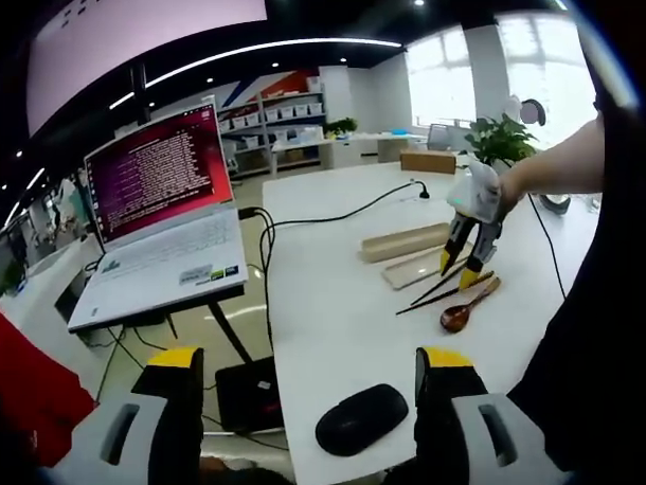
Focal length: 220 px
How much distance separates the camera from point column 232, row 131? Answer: 189.3 inches
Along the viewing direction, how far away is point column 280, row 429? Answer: 27.0 inches
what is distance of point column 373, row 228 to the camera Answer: 21.8 inches
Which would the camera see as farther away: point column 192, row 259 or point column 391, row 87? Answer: point column 391, row 87
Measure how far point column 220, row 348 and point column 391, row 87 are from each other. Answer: 222.4 inches
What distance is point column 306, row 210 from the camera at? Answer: 27.8 inches
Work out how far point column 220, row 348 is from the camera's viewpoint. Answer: 49.3 inches
